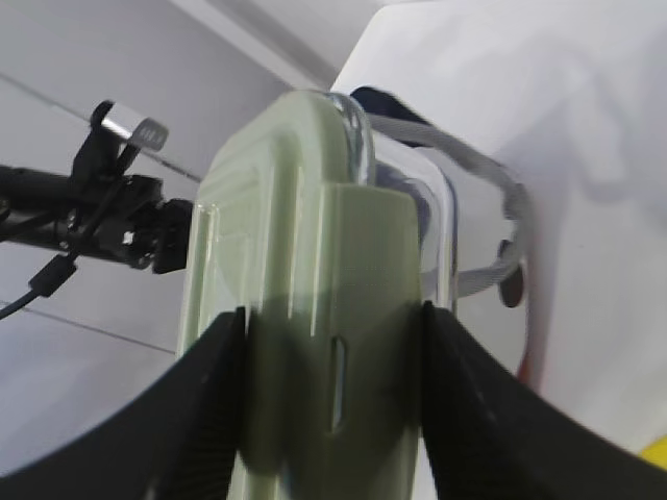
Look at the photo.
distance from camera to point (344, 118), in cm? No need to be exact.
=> 11
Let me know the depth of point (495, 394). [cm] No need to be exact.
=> 8
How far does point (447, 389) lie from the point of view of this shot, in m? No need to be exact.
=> 0.09
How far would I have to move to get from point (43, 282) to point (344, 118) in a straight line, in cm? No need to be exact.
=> 35
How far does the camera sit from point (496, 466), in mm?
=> 65
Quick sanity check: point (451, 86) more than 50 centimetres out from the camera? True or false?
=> true
